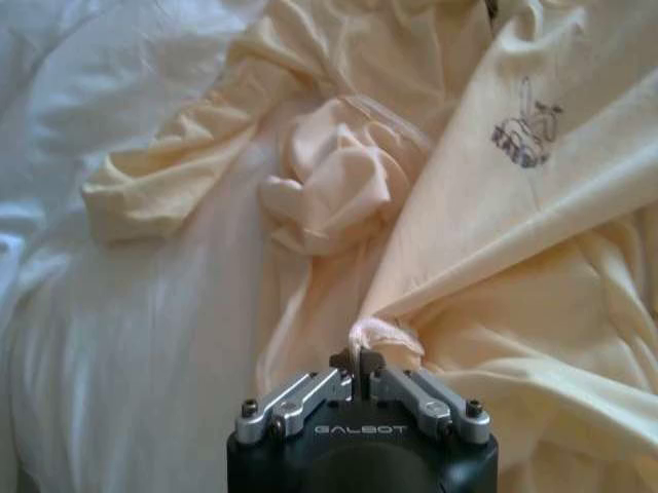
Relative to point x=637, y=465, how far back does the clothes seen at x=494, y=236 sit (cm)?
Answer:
7.5
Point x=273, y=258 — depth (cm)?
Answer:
32.1
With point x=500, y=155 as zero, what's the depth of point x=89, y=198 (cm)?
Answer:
5.9
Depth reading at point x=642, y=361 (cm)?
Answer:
22.7
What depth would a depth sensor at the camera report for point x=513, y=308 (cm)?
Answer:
25.2
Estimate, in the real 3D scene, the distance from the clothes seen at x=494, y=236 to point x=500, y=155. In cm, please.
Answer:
7.5
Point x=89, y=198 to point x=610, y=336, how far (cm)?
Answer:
49.8
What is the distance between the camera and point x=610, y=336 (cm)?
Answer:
23.5
